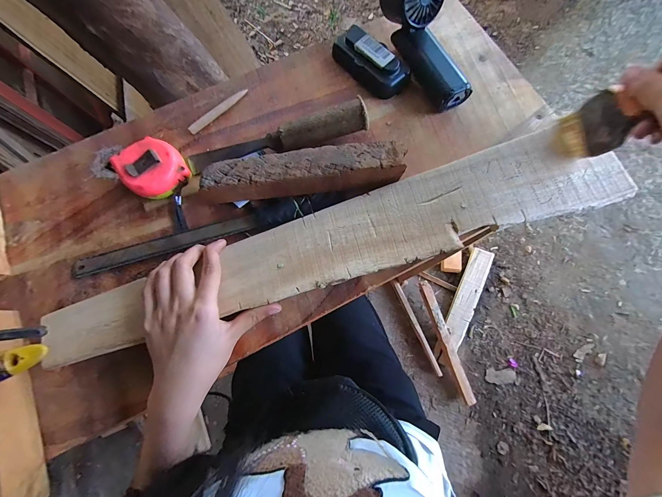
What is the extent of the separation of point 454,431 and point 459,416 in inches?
2.32

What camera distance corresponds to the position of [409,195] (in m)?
0.301

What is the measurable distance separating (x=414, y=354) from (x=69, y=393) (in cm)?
105.3

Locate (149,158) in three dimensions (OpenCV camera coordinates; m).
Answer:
(-0.198, -0.098, 0.304)

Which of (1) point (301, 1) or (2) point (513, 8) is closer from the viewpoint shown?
(2) point (513, 8)

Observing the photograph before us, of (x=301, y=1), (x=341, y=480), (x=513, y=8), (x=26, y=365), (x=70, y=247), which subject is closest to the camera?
(x=341, y=480)

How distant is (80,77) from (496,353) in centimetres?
188.3

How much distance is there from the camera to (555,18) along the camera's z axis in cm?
137.1

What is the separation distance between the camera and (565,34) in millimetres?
1335

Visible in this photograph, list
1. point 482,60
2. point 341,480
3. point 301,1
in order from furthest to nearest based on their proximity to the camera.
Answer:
point 301,1
point 482,60
point 341,480

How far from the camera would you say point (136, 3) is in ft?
2.453

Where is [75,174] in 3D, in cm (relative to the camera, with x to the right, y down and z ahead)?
(-30.6, -8.8, 33.4)

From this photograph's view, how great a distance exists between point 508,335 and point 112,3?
1.638 m

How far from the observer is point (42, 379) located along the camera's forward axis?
28.0 cm

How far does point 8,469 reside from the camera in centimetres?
24.0

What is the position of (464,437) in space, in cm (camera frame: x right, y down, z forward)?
(49.9, 70.5, 104.0)

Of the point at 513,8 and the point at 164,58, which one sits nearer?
the point at 164,58

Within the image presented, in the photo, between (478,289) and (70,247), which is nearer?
(70,247)

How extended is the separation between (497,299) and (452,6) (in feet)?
3.509

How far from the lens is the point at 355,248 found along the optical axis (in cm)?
28.8

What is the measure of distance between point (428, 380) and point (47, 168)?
1200 millimetres

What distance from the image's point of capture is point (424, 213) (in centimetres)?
29.6

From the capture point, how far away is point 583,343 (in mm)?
1063
